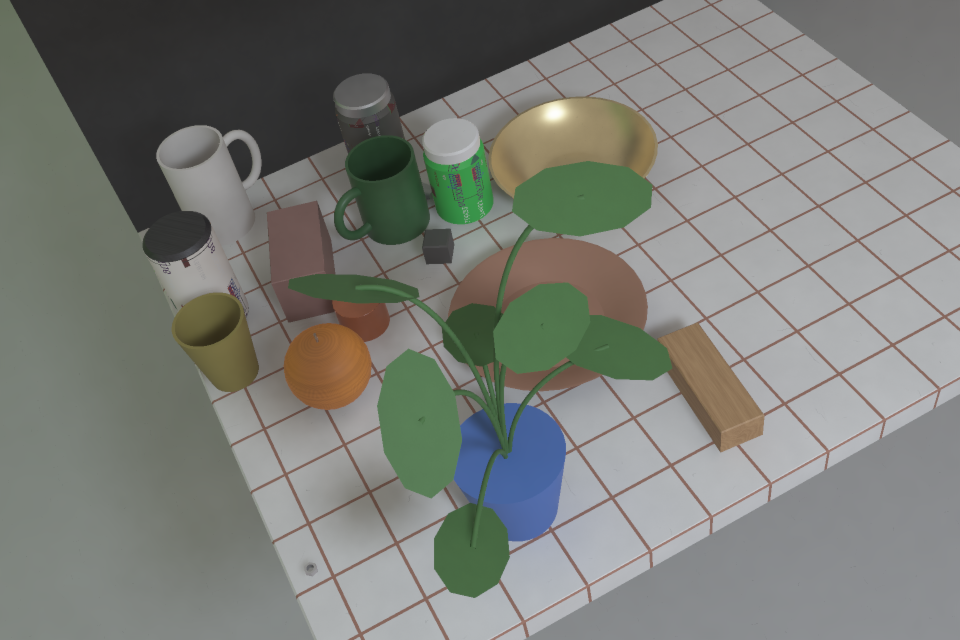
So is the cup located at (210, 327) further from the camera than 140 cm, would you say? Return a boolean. false
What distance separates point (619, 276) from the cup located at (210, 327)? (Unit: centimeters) 39.3
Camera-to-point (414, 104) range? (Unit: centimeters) 147.7
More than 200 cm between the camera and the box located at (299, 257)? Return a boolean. false
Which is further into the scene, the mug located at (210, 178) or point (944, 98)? point (944, 98)
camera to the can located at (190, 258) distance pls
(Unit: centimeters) 98.8
